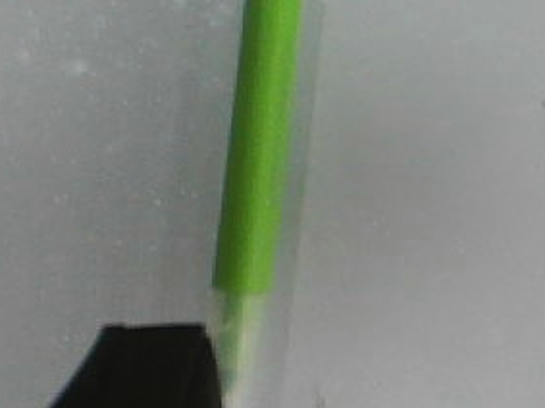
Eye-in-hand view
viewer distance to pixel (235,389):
10 inches.
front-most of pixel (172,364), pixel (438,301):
Pixel (172,364).
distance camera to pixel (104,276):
11 inches.
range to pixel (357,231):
10 inches.
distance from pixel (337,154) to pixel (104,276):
3 inches.
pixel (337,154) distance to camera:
11 inches.
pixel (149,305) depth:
11 inches.
